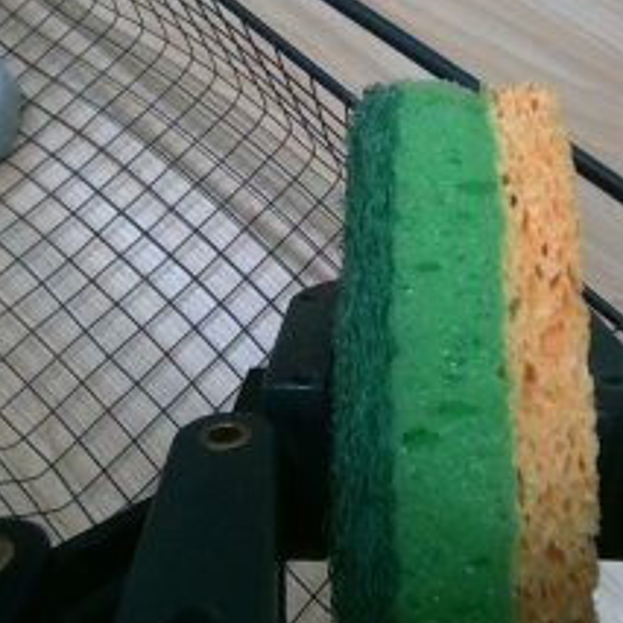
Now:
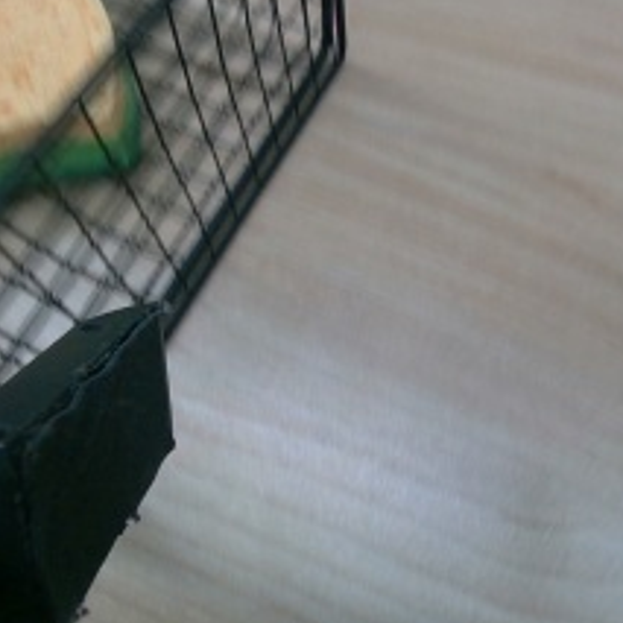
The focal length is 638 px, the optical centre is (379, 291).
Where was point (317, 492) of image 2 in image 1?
out of view
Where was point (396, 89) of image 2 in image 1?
hidden
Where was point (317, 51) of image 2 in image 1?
hidden
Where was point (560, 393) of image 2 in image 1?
out of view
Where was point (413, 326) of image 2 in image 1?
out of view
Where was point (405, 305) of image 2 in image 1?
out of view
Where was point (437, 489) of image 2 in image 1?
out of view
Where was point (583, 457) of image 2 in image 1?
out of view
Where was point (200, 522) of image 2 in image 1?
out of view
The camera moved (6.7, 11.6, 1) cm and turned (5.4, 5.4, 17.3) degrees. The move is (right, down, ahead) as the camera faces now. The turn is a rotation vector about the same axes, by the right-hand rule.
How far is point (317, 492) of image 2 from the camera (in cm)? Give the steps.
Same point in image 1: out of view, so can't triangulate
Estimated depth ≈ 14.9 cm
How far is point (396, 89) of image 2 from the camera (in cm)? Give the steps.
Same point in image 1: hidden, so can't triangulate
Estimated depth ≈ 20.3 cm
